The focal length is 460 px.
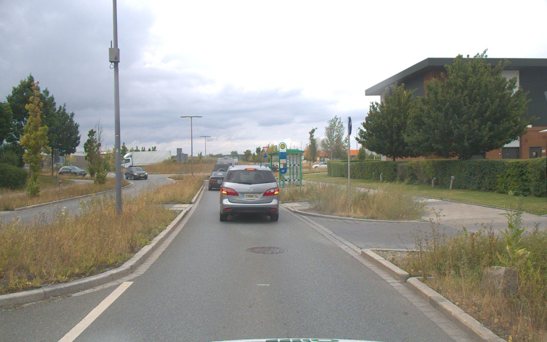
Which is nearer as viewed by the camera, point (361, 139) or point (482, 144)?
point (482, 144)

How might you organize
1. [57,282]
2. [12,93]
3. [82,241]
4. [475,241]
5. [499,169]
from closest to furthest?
[57,282] < [475,241] < [82,241] < [499,169] < [12,93]

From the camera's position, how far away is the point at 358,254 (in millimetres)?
8200

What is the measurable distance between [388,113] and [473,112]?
10.8m

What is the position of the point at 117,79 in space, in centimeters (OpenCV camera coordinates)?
(-419, -220, 1199)

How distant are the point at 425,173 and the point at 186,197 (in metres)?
14.2

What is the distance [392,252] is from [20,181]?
116 feet

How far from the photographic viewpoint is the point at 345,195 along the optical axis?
1604 cm

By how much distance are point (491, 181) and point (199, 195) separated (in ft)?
49.1

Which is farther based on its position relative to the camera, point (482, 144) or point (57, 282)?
point (482, 144)

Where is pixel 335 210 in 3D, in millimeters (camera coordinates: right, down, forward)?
(1908, 1326, 15302)

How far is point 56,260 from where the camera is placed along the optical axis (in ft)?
21.0

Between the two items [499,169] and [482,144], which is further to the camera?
[482,144]

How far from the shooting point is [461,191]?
19968mm

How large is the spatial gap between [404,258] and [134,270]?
13.9ft

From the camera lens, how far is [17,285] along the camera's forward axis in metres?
5.35

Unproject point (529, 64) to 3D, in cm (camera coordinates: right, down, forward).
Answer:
(2072, -817, 3791)

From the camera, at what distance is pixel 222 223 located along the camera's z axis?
41.9 feet

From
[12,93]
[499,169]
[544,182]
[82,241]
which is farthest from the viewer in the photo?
[12,93]

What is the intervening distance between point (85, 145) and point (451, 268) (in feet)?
187

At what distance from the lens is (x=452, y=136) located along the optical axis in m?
22.3

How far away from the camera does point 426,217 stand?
42.3ft

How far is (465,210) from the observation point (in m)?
13.8
